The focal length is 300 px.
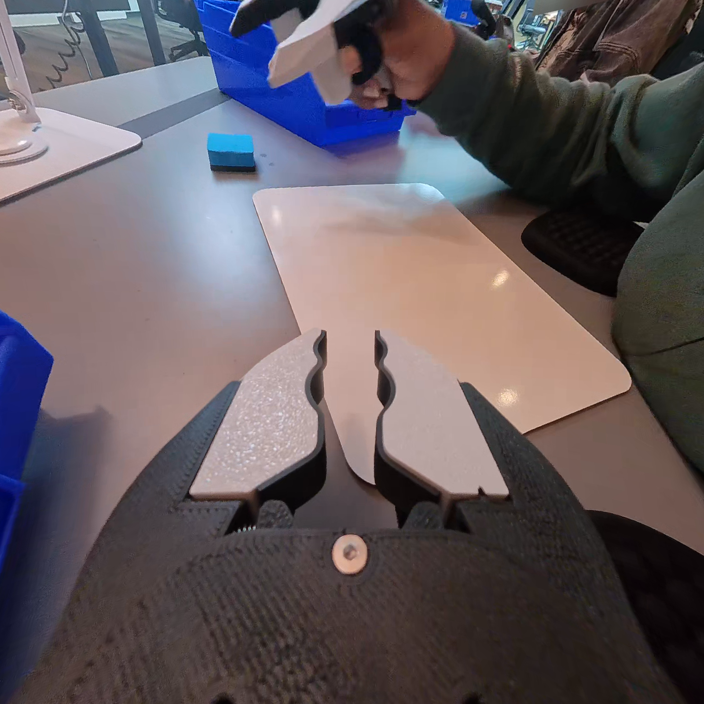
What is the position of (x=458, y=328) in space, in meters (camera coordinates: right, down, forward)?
(0.084, -0.019, 0.233)

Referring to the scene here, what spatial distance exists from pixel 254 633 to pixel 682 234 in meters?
0.336

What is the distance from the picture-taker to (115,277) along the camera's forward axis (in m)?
0.218

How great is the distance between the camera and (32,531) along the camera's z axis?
125mm

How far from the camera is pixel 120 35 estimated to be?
334.9 cm

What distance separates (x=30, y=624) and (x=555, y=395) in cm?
28.6

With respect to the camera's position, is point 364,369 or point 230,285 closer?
point 364,369

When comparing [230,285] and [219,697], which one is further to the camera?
[230,285]

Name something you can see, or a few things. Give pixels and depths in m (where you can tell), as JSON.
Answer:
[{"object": "green sleeve", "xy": [552, 125], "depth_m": 0.314}, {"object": "blue bin", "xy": [289, 87]}, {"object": "white whiteboard", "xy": [419, 304], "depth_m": 0.243}, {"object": "blue eraser", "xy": [230, 151], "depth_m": 0.326}]

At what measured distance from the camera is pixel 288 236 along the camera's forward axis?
0.278 meters

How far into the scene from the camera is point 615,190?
13.11 inches

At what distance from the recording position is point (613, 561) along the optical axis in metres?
0.132

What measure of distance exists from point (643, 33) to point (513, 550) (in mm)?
1290

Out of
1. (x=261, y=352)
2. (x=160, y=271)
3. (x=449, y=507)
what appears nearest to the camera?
(x=449, y=507)

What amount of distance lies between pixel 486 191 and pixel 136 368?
1.463ft

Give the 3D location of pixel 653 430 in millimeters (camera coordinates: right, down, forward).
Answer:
(203, 53, 199)

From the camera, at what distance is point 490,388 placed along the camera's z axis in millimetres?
201

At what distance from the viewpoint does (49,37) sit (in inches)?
104.43
